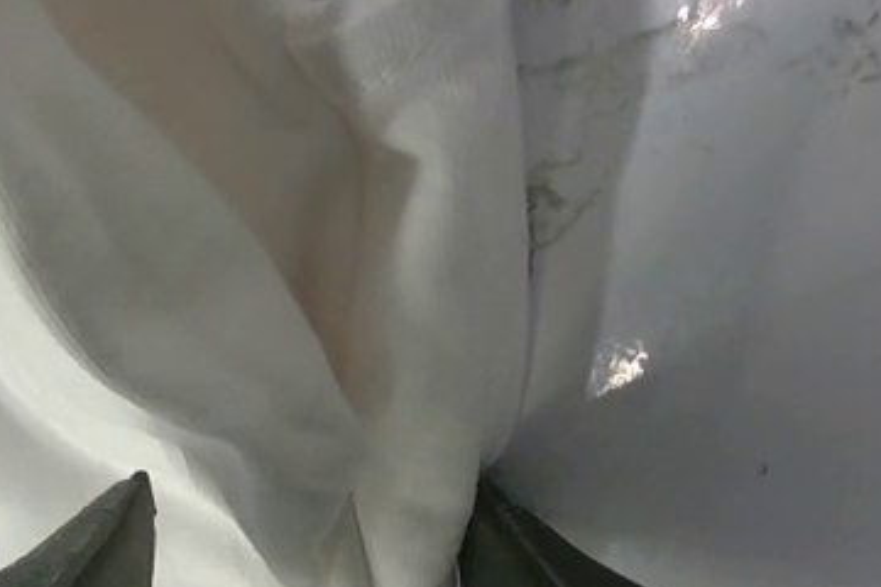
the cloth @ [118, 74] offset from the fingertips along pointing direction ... 0.7 inches.
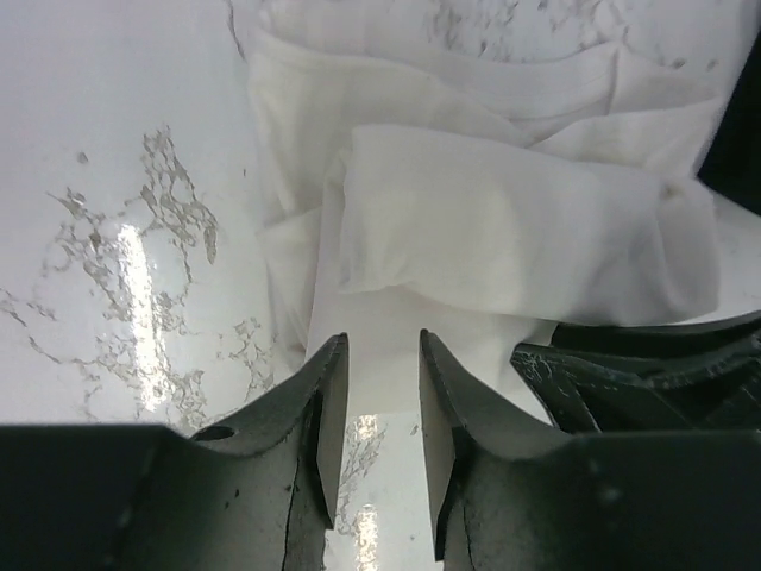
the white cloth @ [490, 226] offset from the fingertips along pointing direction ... 2.5 inches.
